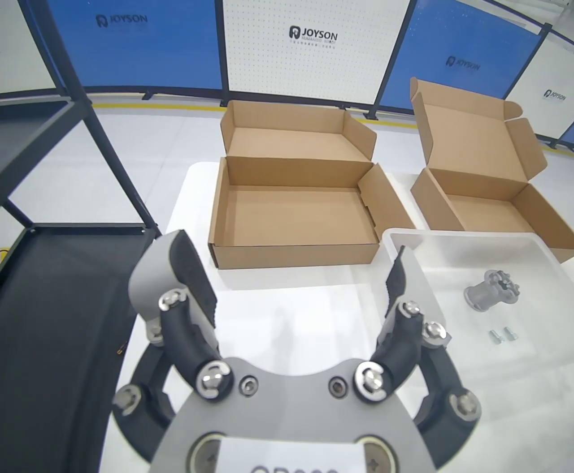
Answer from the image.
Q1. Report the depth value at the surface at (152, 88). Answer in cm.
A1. 170.2 centimeters

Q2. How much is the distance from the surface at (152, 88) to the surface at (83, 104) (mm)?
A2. 1857 millimeters

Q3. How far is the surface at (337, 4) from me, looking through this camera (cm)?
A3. 140.0 centimeters

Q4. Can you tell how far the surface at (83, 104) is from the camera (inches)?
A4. 13.5 inches

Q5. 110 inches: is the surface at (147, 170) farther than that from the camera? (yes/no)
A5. no

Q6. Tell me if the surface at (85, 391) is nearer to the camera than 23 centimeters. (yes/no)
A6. no

